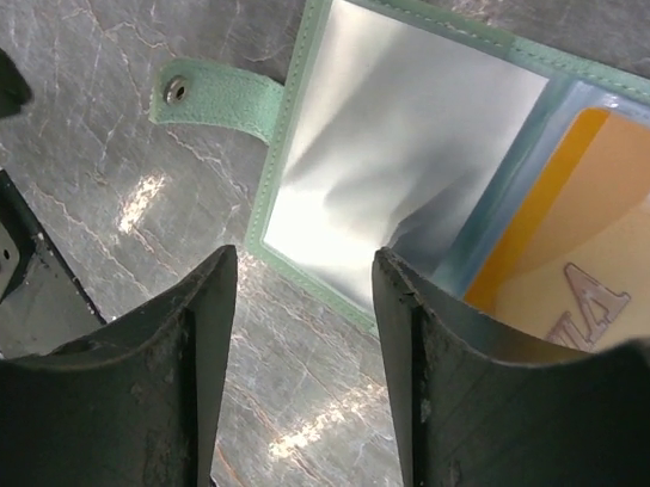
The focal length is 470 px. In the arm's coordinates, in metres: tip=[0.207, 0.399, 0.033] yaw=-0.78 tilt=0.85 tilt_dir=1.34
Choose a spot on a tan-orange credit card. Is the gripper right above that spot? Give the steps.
Tan-orange credit card: pixel (589, 271)
Where the gripper would land: (328, 244)
Offset right in the picture ~ 0.079 m
Offset up in the picture ~ 0.006 m (as if seen from straight overhead; perspective puts the point's pixel below the landing spot)
Picture right, in the arm's axes = (cos(yaw), sin(yaw)) = (cos(-0.78), sin(-0.78)) = (0.711, -0.703)
Picture up, in the arm's axes = (-sin(yaw), cos(yaw)) = (0.703, 0.711)
Move = offset right * picture right + offset up * picture up = 0.079 * (0.711, -0.703) + 0.006 * (0.703, 0.711) = (0.060, -0.051) m
Target = tip + move = (0.207, 0.399) + (0.060, -0.051) = (0.267, 0.348) m
Length of the move = sqrt(0.060**2 + (-0.051)**2) = 0.079 m
Lined up (within 0.02 m)? 0.079 >= 0.02, so no
